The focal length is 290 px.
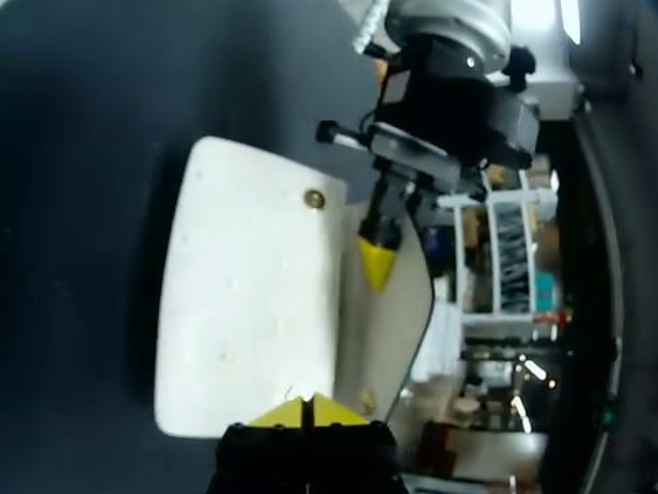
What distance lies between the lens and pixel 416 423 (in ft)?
12.150

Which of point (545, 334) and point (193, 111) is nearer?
point (193, 111)

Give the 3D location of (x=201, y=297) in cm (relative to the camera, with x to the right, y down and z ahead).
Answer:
(-7.7, 2.9, 16.2)

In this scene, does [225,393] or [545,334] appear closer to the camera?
[225,393]

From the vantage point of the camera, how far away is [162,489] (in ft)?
0.484

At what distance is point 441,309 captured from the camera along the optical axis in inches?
63.24

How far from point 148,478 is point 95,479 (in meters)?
0.049

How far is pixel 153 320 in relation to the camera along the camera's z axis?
0.184m

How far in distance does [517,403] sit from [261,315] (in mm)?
4991

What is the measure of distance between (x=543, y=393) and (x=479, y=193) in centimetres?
485.2

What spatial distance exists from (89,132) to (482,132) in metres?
0.254

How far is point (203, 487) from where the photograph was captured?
0.596ft

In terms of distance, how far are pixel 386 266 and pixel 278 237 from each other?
0.080m

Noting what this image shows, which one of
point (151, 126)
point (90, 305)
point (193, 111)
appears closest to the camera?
point (90, 305)

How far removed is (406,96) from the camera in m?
0.158

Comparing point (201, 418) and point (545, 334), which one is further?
point (545, 334)

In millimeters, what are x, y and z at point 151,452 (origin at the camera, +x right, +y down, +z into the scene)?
(-138, 157, 153)

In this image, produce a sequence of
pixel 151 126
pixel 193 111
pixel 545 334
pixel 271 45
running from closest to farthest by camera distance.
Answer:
1. pixel 151 126
2. pixel 193 111
3. pixel 271 45
4. pixel 545 334

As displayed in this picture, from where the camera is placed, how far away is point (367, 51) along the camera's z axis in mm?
161

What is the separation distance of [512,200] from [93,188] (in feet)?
9.961

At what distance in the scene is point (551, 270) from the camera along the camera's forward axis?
2.699 metres

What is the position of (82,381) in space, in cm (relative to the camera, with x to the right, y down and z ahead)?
(-16.3, 8.3, 12.5)

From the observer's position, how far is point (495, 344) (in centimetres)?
263.1
